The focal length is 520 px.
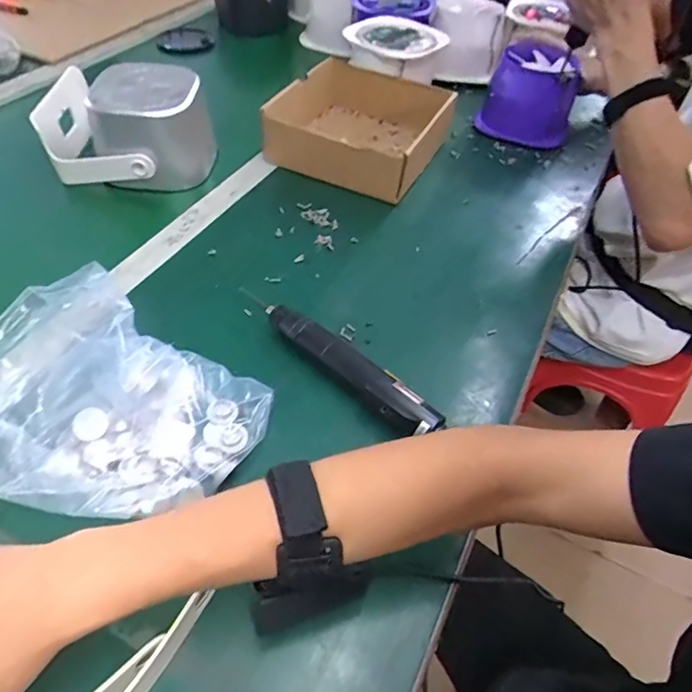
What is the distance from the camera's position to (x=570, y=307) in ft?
2.684

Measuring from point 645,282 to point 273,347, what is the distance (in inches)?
21.82

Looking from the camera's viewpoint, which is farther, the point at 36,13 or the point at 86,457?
the point at 36,13

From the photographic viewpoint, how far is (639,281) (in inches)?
29.19

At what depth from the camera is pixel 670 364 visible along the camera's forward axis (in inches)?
33.98

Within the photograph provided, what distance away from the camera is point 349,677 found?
1.095ft

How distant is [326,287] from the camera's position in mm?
563

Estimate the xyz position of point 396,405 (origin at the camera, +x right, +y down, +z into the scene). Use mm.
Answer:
(42, 49, 432)

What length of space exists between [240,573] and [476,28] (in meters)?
0.868

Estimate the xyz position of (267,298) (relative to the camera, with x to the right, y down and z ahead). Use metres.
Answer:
(-0.082, -0.049, 0.541)

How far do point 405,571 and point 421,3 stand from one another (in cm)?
85.1

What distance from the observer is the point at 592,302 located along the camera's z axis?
79.1cm

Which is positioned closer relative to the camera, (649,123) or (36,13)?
(649,123)

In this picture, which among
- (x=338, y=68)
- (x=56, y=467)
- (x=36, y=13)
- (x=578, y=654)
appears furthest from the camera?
(x=36, y=13)

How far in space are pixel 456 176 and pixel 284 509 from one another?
0.548 meters

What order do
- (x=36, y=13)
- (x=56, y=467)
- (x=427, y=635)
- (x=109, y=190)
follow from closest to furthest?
1. (x=427, y=635)
2. (x=56, y=467)
3. (x=109, y=190)
4. (x=36, y=13)

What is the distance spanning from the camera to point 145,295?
53.7cm

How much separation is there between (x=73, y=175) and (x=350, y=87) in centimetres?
40.1

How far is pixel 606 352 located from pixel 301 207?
539 millimetres

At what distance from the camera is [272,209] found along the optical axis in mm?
637

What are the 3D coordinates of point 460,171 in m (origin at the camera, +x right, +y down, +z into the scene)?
(0.155, -0.234, 0.703)

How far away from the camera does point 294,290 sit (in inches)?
21.74
